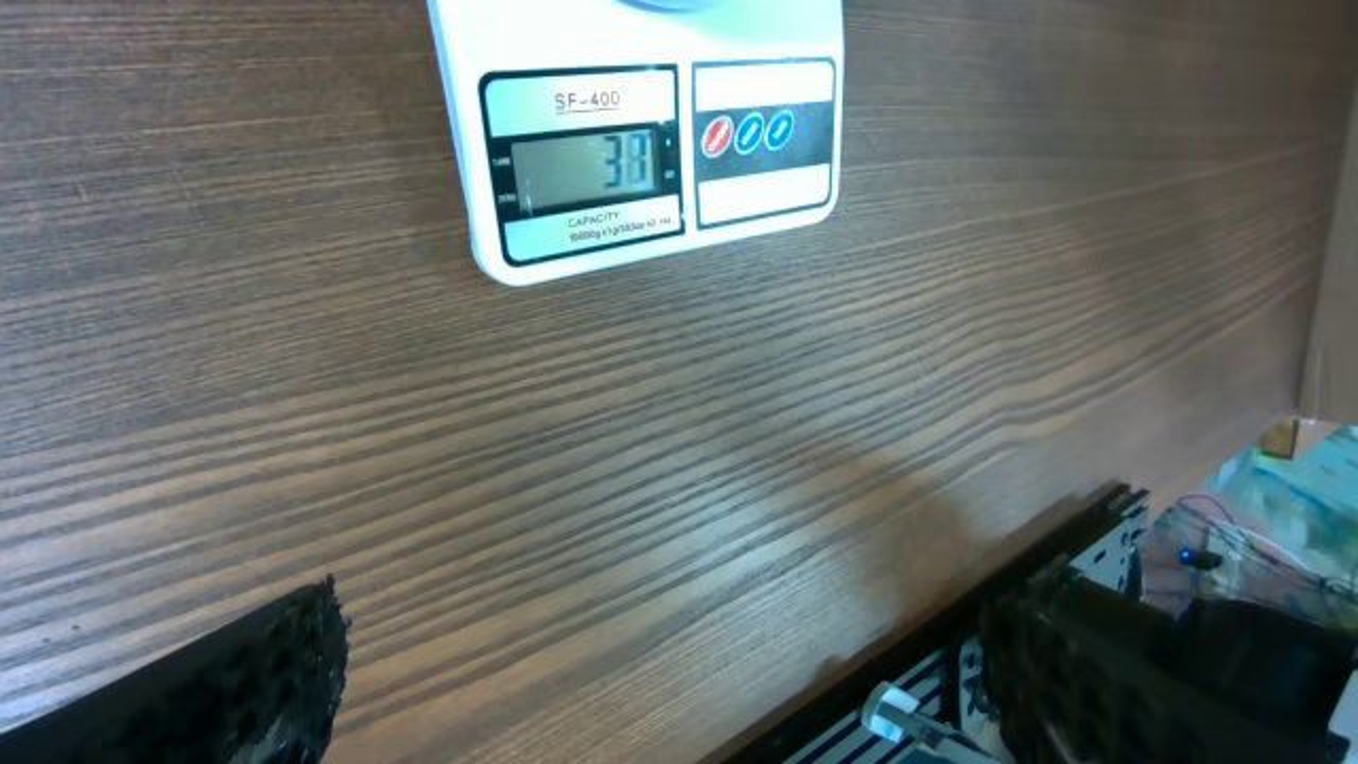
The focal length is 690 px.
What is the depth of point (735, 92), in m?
0.237
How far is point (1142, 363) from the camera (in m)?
0.500
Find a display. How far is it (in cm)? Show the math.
Position in the image: (578, 168)
Edges: (581, 136), (590, 199)
Apparent span = √((590 − 581)² + (199 − 136)²) = 64 px
Actual span ≈ 1.9 cm
Depth = focal length × actual span / apparent span = 690 × 1.9 / 64 = 20.5 cm
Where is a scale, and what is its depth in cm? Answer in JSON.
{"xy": [648, 113], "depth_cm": 22.0}
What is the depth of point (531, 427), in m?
0.240
